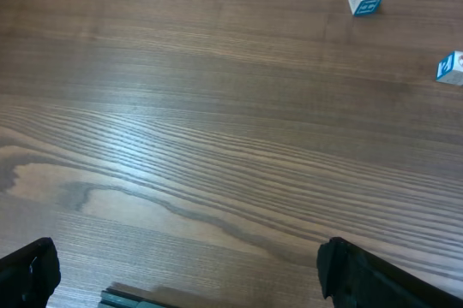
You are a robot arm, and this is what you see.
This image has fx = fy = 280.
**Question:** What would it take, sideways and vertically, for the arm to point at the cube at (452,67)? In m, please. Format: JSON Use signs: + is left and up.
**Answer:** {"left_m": -0.328, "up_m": 0.018}

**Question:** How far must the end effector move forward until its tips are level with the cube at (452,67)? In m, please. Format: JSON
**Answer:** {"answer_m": 0.292}

